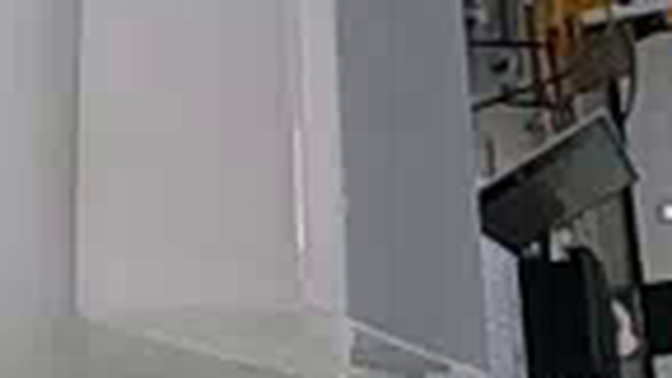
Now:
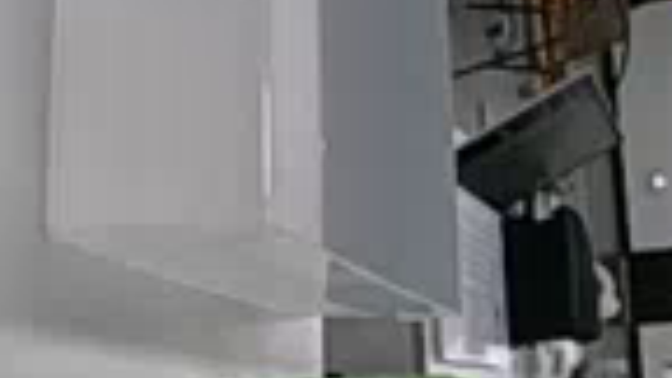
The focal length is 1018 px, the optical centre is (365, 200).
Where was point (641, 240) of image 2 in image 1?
[653, 272]
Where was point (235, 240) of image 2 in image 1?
[269, 316]
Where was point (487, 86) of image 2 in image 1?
[495, 122]
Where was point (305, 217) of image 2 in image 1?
[329, 276]
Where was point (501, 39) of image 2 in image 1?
[507, 75]
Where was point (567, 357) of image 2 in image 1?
out of view
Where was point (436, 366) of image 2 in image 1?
out of view
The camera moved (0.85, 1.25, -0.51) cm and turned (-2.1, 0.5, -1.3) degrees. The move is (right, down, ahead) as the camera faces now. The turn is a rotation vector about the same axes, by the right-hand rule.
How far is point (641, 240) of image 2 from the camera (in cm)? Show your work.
In image 1: (653, 272)
Lens distortion: small
With the camera's turn undone = (653, 272) rotated by (2.1, -0.5, 1.3) degrees = (642, 241)
Disparity in x = 642 - 641 = 1 px, too small to triangulate
Depth ≈ 719.8 cm
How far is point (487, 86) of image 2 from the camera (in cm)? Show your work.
In image 1: (495, 122)
Lens distortion: small
With the camera's turn undone = (495, 122) rotated by (2.1, -0.5, 1.3) degrees = (489, 87)
Disparity in x = 489 - 487 = 2 px, too small to triangulate
Depth ≈ 498.3 cm
